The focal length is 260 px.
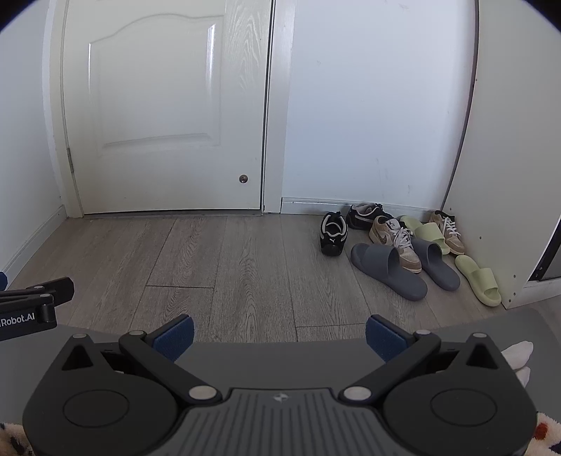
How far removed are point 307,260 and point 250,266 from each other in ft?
0.393

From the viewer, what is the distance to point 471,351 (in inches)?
2.51

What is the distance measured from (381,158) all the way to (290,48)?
0.373 m

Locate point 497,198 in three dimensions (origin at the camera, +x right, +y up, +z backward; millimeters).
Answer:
(538, 132, -489)

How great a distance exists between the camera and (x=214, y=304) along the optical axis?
0.426m

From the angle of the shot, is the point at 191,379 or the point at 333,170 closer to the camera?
the point at 191,379

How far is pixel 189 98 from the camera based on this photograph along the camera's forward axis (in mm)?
501

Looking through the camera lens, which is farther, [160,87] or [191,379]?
[160,87]

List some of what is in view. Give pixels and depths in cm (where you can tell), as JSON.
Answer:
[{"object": "black sneaker", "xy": [333, 234], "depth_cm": 58.2}, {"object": "side panel", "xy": [505, 175]}, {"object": "wooden floor", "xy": [224, 267], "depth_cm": 50.4}, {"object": "green slipper", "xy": [479, 279], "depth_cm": 48.2}, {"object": "tan sneaker", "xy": [396, 242], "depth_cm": 53.3}, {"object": "white door", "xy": [165, 105], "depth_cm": 50.0}]

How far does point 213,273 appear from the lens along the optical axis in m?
0.486

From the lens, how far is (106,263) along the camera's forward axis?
18.51 inches

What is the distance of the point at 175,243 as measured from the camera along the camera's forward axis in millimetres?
549

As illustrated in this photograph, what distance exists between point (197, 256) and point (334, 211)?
395mm

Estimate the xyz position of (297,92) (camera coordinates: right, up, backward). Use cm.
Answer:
(3.0, 36.6, -52.7)

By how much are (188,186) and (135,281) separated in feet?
0.969

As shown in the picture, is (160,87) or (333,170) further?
(333,170)

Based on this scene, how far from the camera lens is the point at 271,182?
0.654m

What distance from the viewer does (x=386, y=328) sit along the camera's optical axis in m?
0.102
